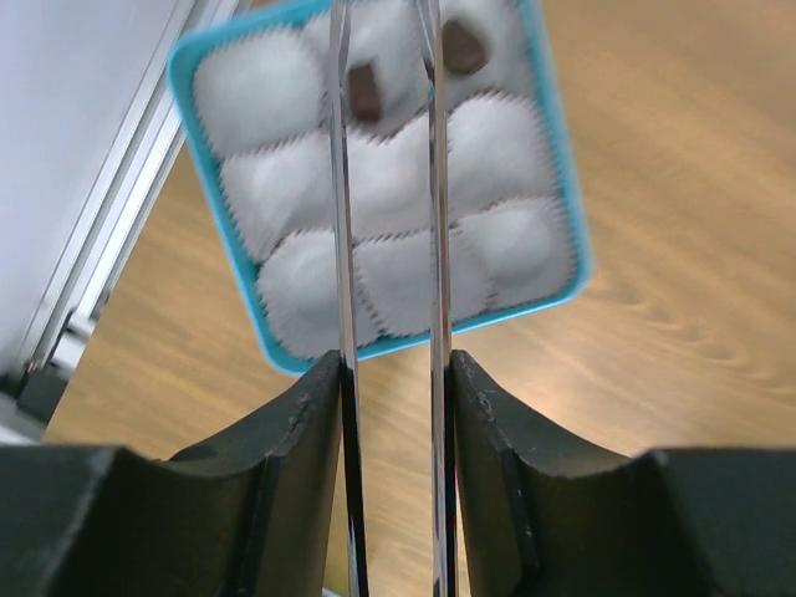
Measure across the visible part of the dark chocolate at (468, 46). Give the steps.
Physical span ≈ 2.4 cm
Opposite edges: (442, 48), (483, 46)
Span in the image = √((483 - 442)² + (48 - 46)²) = 41 px
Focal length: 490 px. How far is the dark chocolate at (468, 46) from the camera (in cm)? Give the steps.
Distance from the camera = focal length · physical span / span in the image = 490 · 2.4 / 41 = 28.7 cm
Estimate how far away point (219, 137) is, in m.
0.27
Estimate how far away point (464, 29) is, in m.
0.27
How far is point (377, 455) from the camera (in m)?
0.34
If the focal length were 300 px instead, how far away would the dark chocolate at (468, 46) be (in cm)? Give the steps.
Distance from the camera = focal length · physical span / span in the image = 300 · 2.4 / 41 = 17.6 cm
